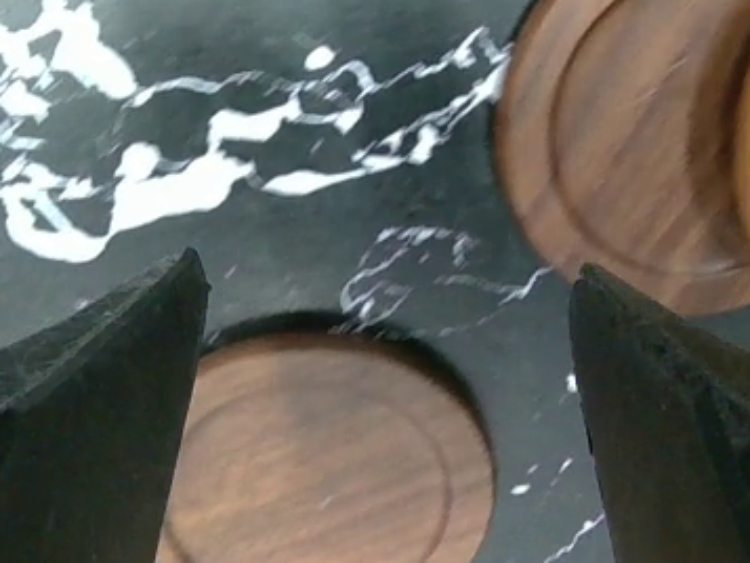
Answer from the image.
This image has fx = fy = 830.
Query: From the camera's view, is it false that the dark wooden disc located at (639, 101) is to the right of the gripper?
Result: no
Query: To approach the dark wooden disc located at (639, 101) from its side facing toward the gripper, should you come in from the right or left, in the camera's view?
Result: left
